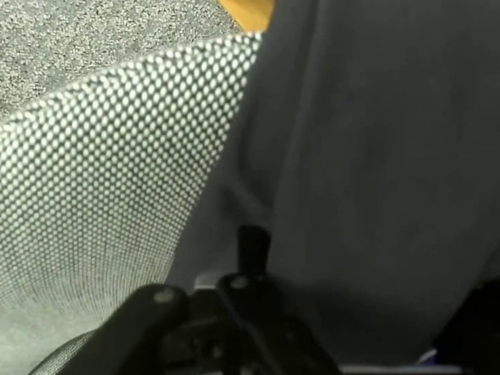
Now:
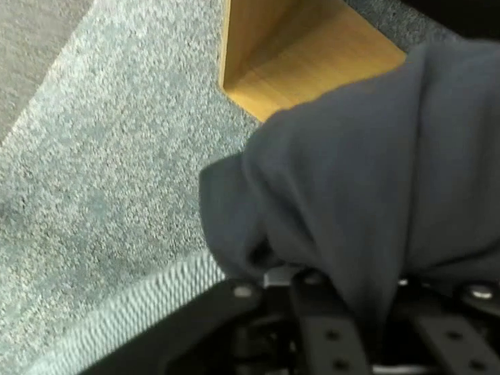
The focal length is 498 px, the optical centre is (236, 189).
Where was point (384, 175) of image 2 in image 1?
moved
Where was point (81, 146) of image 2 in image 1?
[47, 19]
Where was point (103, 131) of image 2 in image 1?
[75, 8]
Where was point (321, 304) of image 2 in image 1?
on the gripper
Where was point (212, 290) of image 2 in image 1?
on the gripper
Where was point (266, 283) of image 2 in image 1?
on the gripper
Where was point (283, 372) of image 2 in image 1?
on the gripper
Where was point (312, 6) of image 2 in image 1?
out of view
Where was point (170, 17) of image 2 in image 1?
out of view
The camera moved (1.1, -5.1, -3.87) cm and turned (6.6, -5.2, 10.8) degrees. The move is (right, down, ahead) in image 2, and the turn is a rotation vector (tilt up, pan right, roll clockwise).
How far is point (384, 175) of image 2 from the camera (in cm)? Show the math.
In image 1: it moved, so can't triangulate
Depth by eye ≈ 11.7 cm
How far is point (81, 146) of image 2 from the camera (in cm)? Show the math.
In image 1: (47, 19)
Lens distortion: small
Without the rotation = (47, 19) rotated by (-6.6, 5.2, -10.8) degrees = (80, 116)
Disparity in y = 116 − 146 = -30 px
Pixels from centre = 116 − 189 = -73 px
Depth = (focal length × move down − pixels from centre × move ahead) / disparity = (498 × (-5.1) − (-73) × (-3.87)) / (-30) = (-2539.8 − 282.51) / (-30) = -2822.31 / (-30) = 94.1 cm
